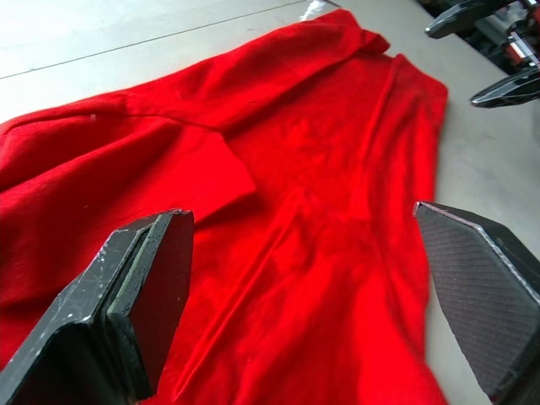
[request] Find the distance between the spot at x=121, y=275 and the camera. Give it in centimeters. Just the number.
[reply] 6.4
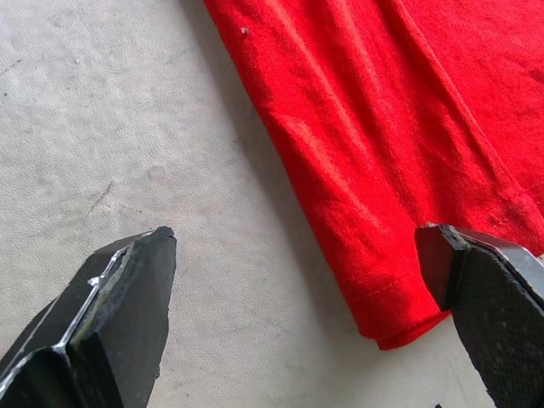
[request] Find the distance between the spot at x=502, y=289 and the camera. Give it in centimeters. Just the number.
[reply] 6.9
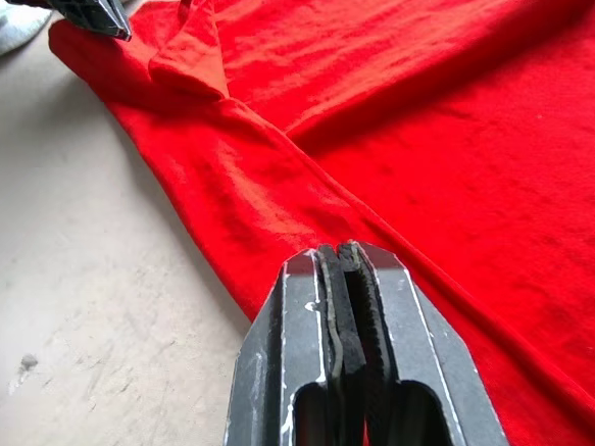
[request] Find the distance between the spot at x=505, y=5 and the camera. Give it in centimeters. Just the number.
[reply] 17.4
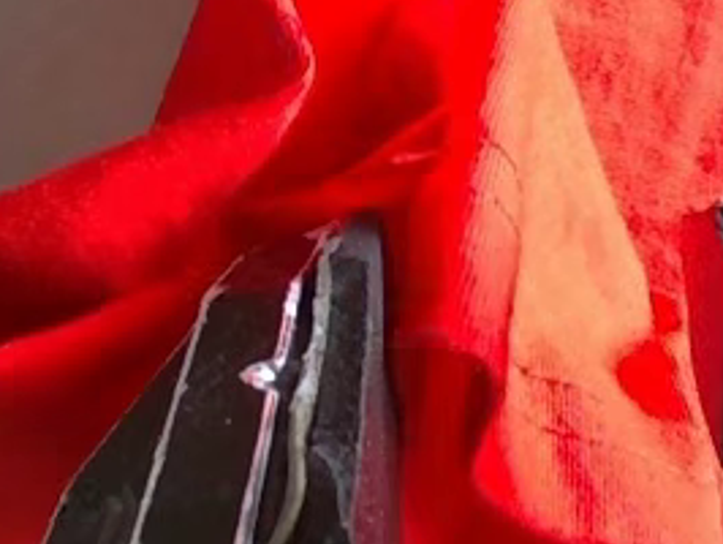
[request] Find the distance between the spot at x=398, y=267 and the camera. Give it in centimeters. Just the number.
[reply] 8.8
